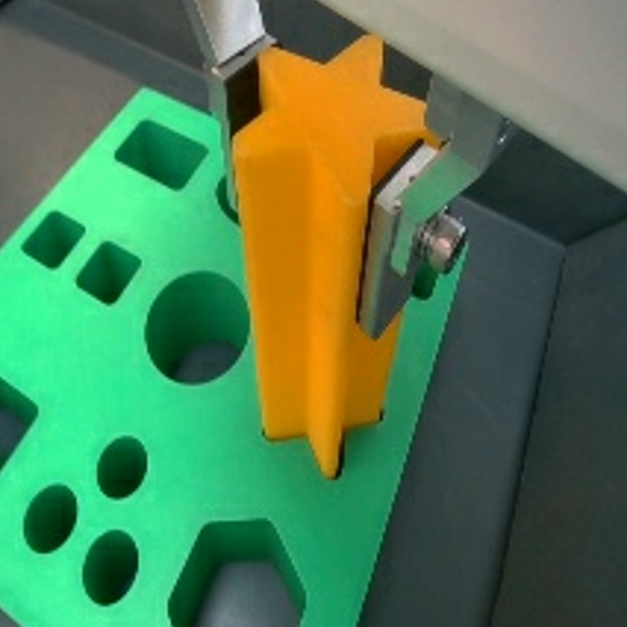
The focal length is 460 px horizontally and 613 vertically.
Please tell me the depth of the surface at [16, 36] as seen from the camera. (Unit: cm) 42.1 centimeters
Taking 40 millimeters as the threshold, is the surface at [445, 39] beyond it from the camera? yes
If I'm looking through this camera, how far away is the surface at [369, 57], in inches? 5.6 inches
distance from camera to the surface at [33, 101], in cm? 38.1 centimeters
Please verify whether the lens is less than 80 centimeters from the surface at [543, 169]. yes
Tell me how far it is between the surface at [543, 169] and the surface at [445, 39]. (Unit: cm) 28.1 centimeters
